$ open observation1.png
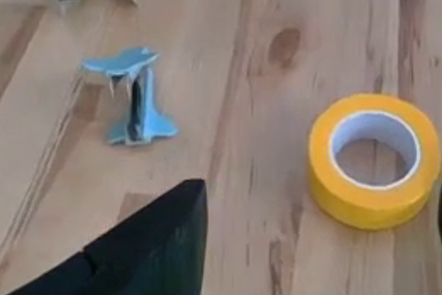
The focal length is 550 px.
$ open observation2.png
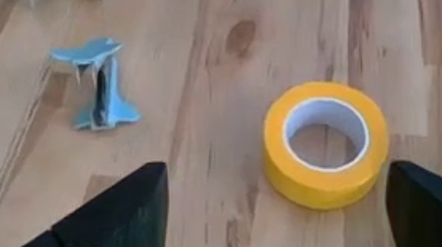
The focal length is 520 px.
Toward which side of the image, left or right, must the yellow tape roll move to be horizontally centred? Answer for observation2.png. Left
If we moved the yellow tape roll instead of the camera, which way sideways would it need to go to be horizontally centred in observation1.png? Left
